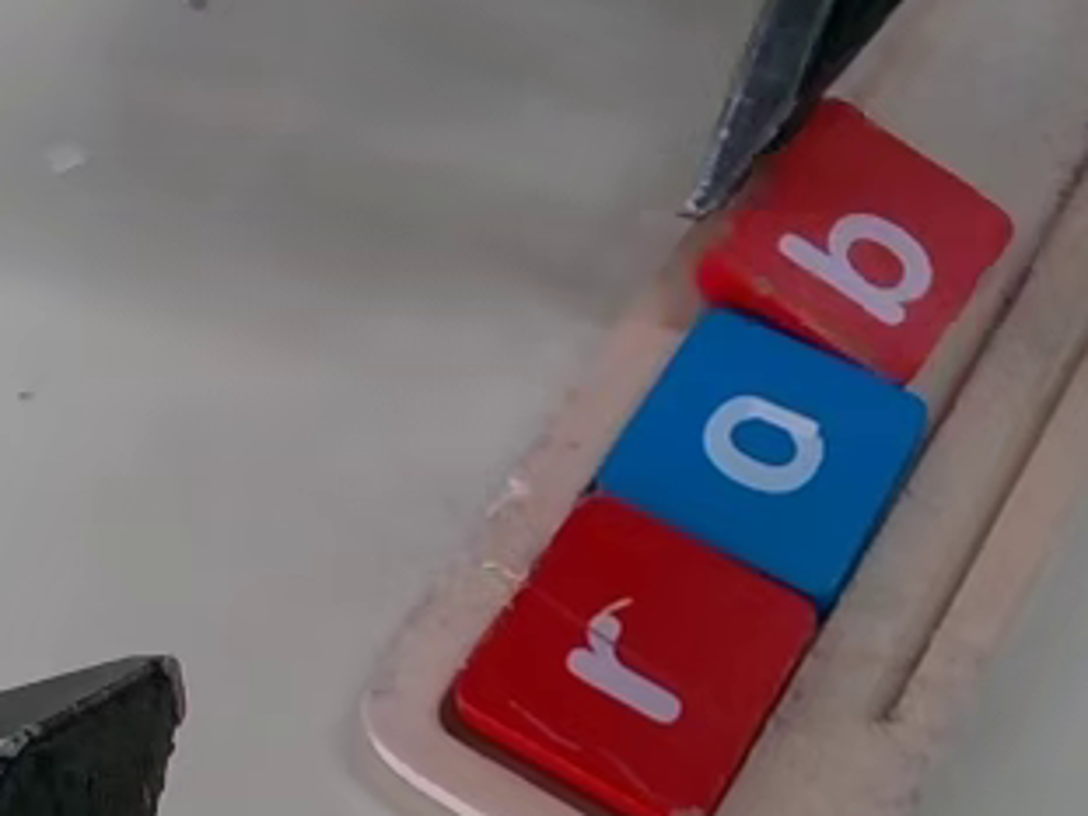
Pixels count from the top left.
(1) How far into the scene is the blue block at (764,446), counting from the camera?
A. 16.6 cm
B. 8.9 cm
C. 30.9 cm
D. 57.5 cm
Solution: A.
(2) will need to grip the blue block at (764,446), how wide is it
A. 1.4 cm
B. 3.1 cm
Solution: B.
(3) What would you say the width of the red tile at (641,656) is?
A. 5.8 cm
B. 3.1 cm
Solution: B.
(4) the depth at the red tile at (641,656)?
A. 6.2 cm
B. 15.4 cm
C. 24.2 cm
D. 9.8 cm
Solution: B.
